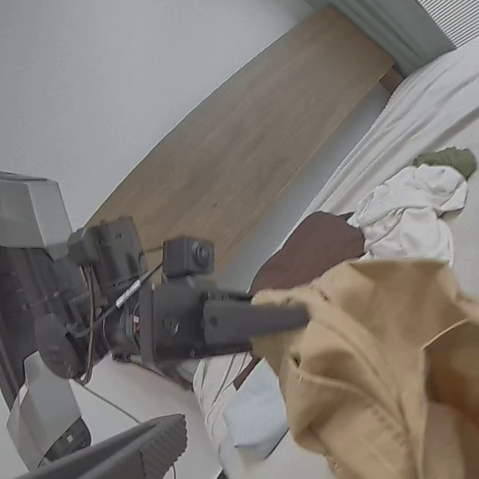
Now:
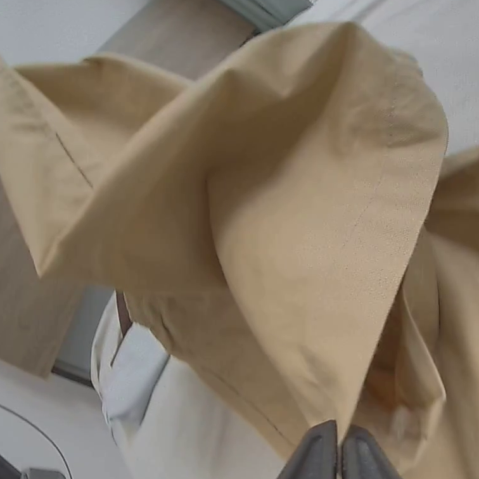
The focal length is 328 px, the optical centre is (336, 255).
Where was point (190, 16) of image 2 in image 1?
[335, 45]
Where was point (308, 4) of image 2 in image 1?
[452, 46]
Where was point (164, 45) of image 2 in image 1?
[309, 71]
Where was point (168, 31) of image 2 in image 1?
[314, 57]
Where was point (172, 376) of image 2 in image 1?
hidden
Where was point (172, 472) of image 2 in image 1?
out of view
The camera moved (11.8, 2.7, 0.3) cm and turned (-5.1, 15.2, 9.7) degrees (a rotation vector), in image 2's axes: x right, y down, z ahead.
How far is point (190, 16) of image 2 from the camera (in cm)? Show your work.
In image 1: (335, 45)
Lens distortion: too large to triangulate
Depth by eye ≈ 103.6 cm
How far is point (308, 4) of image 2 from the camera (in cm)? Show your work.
In image 1: (452, 46)
Lens distortion: too large to triangulate
Depth by eye ≈ 108.9 cm
